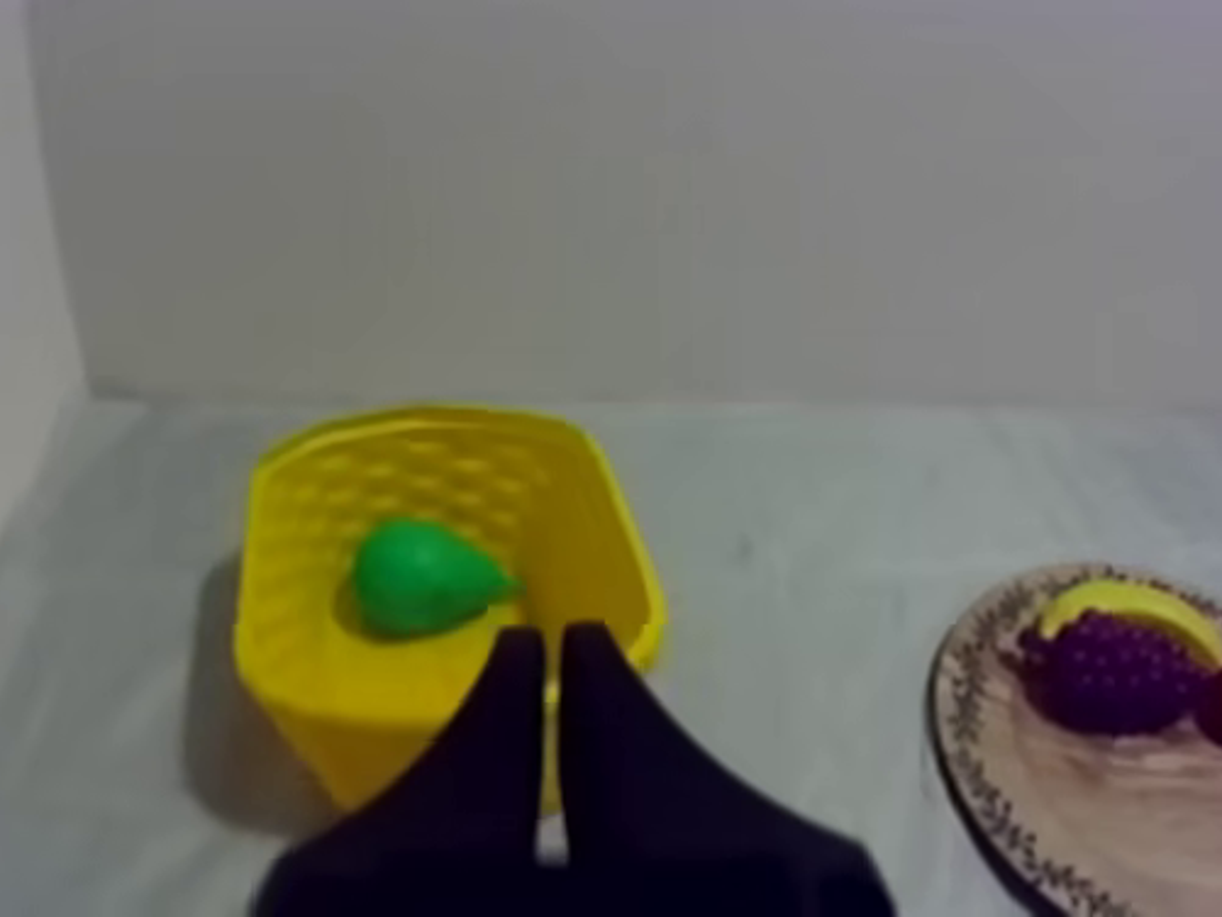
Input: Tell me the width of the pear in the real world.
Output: 7.6 cm
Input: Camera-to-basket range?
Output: 57.3 cm
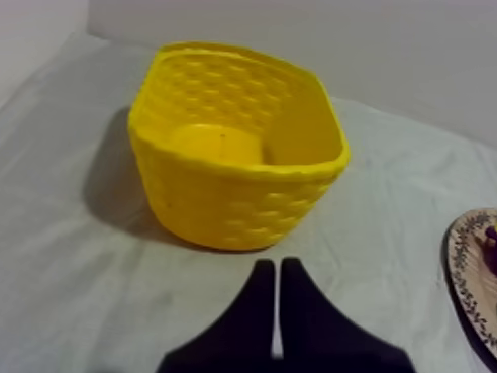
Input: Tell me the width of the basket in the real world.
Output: 17.3 cm
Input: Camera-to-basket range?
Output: 49.6 cm
